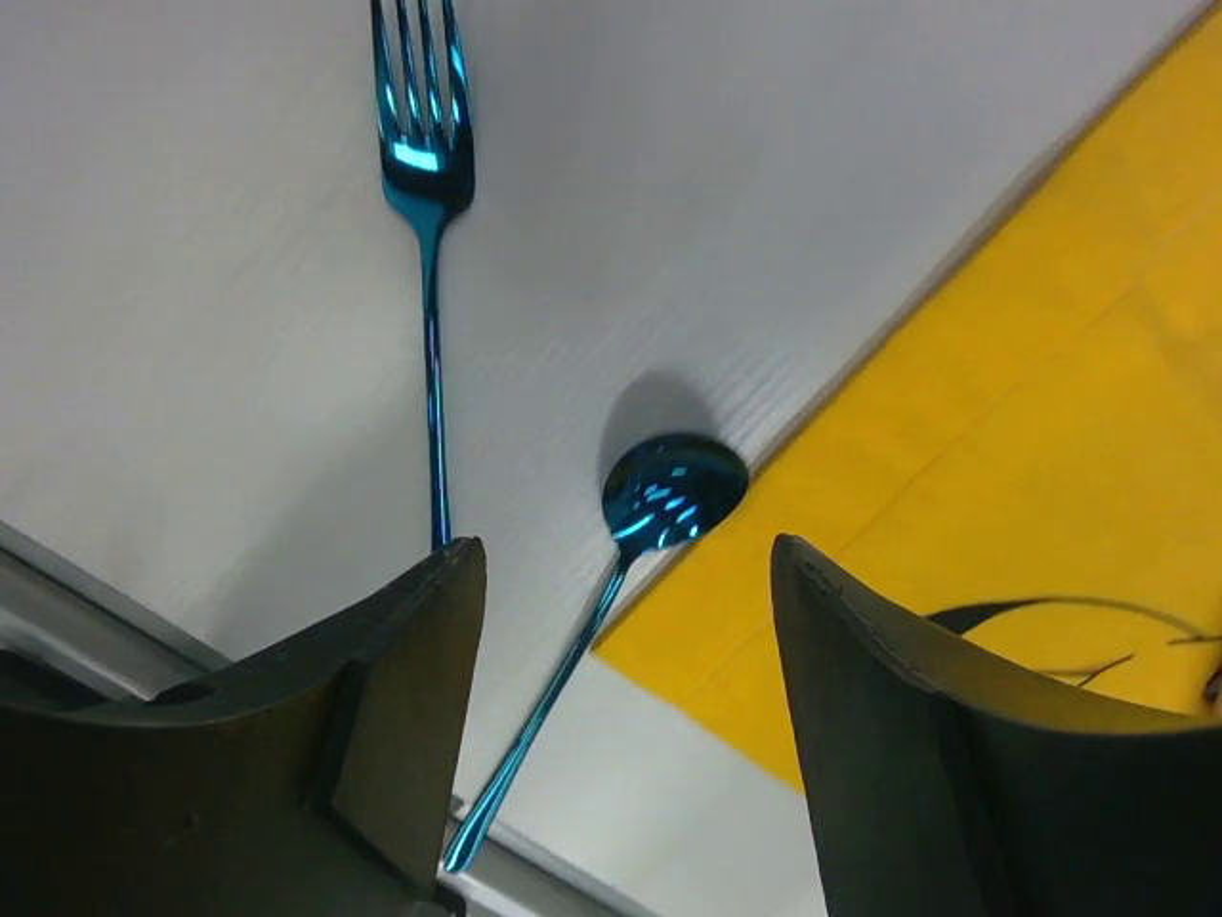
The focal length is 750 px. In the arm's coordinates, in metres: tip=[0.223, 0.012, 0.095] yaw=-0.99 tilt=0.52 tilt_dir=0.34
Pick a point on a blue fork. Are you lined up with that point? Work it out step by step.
Blue fork: at (426, 148)
Spot straight below the gripper: (591, 430)
Gap right in the image: about -0.041 m
Gap up in the image: about 0.078 m
Image right, in the arm's axes = (cos(yaw), sin(yaw)) = (cos(-0.99), sin(-0.99)) = (0.549, -0.836)
Image up, in the arm's axes = (-sin(yaw), cos(yaw)) = (0.836, 0.549)
Move = gap right * image right + gap up * image up = -0.041 * (0.549, -0.836) + 0.078 * (0.836, 0.549) = (0.043, 0.077) m
New position = tip + move = (0.223, 0.012) + (0.043, 0.077) = (0.266, 0.089) m
Length of the move = sqrt(0.043^2 + 0.077^2) = 0.088 m
Lined up (within 0.02 m)? 0.088 >= 0.02, so no
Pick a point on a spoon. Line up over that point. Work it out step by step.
Spoon: at (676, 482)
Spot straight below the gripper: (591, 430)
Gap right in the image: about 0.023 m
Gap up in the image: about -0.011 m
Image right, in the arm's axes = (cos(yaw), sin(yaw)) = (cos(-0.99), sin(-0.99)) = (0.549, -0.836)
Image up, in the arm's axes = (-sin(yaw), cos(yaw)) = (0.836, 0.549)
Move = gap right * image right + gap up * image up = 0.023 * (0.549, -0.836) + (-0.011) * (0.836, 0.549) = (0.003, -0.025) m
New position = tip + move = (0.223, 0.012) + (0.003, -0.025) = (0.226, -0.013) m
Length of the move = sqrt(0.003^2 + (-0.025)^2) = 0.025 m
Lined up already (within 0.02 m)? 0.025 >= 0.02, so no
